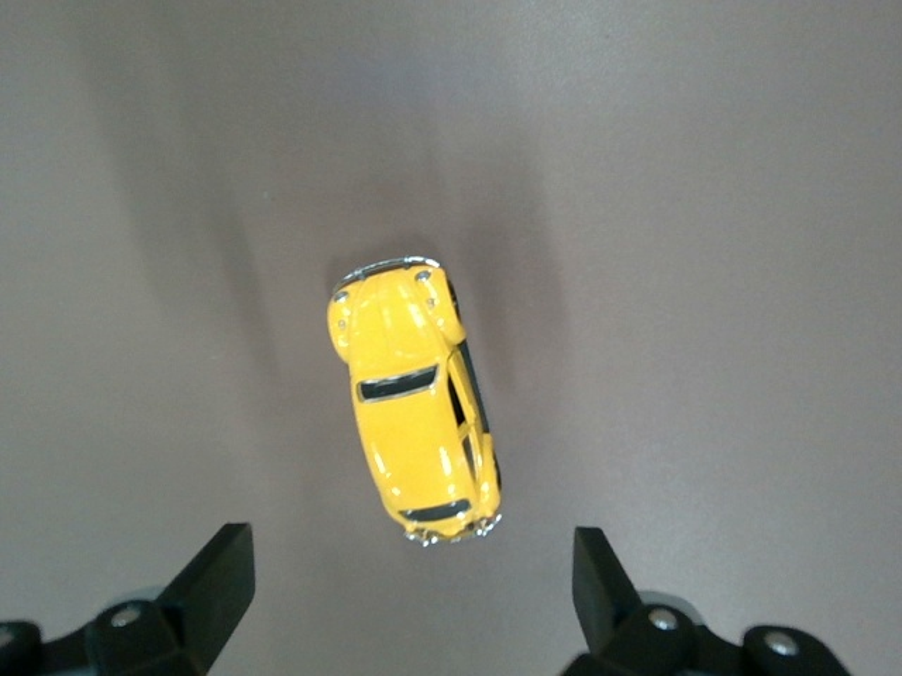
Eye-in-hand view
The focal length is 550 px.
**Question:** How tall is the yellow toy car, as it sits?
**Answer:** about 3.4 centimetres

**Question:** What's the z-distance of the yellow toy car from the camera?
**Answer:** about 18.8 centimetres

